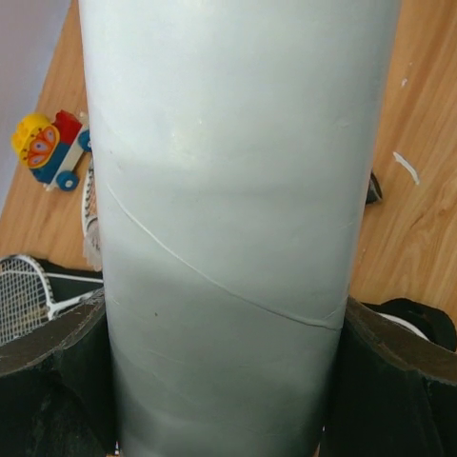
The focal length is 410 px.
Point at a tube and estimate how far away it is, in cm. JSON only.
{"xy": [236, 83], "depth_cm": 6.2}
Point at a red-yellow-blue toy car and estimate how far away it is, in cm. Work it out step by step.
Pixel: (50, 143)
Edges: (23, 118), (76, 166)
Apparent size = √((76 − 23)² + (166 − 118)²) = 72 px
Physical size ≈ 8.7 cm
Distance = focal length × physical size ÷ apparent size = 410 × 8.7 ÷ 72 = 49.5 cm
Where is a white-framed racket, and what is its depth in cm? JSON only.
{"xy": [11, 305], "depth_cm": 58.5}
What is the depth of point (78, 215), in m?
0.56
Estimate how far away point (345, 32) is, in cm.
6.2
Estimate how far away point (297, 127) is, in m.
0.07
